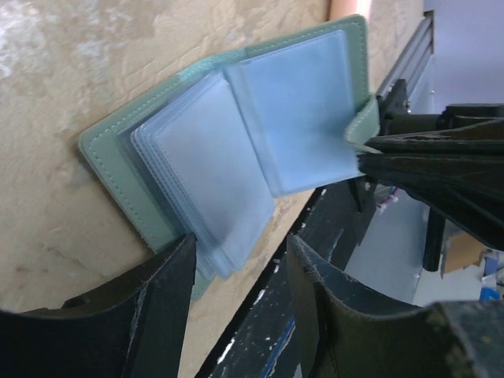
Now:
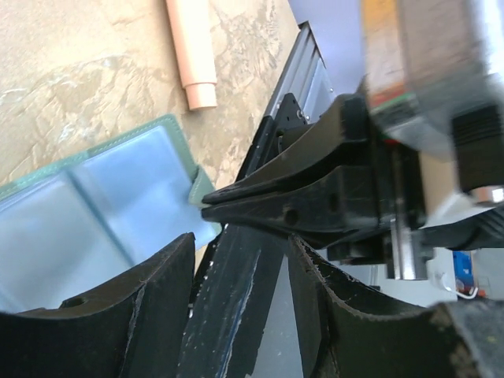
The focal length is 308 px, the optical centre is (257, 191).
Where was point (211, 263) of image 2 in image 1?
[303, 225]
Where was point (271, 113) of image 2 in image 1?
[382, 94]
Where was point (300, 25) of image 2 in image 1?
[425, 13]
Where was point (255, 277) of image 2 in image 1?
[332, 255]
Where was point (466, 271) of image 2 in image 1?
hidden
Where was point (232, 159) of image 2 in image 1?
hidden
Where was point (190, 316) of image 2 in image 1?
[276, 271]
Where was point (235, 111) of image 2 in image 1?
hidden
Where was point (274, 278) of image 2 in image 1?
[344, 262]
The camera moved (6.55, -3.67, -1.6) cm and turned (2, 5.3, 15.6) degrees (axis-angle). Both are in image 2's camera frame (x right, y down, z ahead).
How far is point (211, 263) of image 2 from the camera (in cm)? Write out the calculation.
Same point in image 1: (303, 225)
Lens distortion: small
Without the rotation = (303, 225) rotated by (-2, -5.3, -15.6) degrees = (283, 226)
Disparity in x = 283 - 211 = 72 px
Pixels from centre = 283 - 257 = 26 px
Depth = (focal length * move right - pixels from centre * move ahead) / disparity = (308 * 6.55 - 26 * (-1.6)) / 72 = (2017.4 - (-41.6)) / 72 = 2059 / 72 = 28.6 cm
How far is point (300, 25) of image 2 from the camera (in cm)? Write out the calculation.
Same point in image 1: (425, 13)
Lens distortion: small
Without the rotation = (425, 13) rotated by (-2, -5.3, -15.6) degrees = (338, 1)
Disparity in x = 338 - 300 = 38 px
Pixels from centre = 338 - 257 = 81 px
Depth = (focal length * move right - pixels from centre * move ahead) / disparity = (308 * 6.55 - 81 * (-1.6)) / 38 = (2017.4 - (-129.6)) / 38 = 2147 / 38 = 56.5 cm
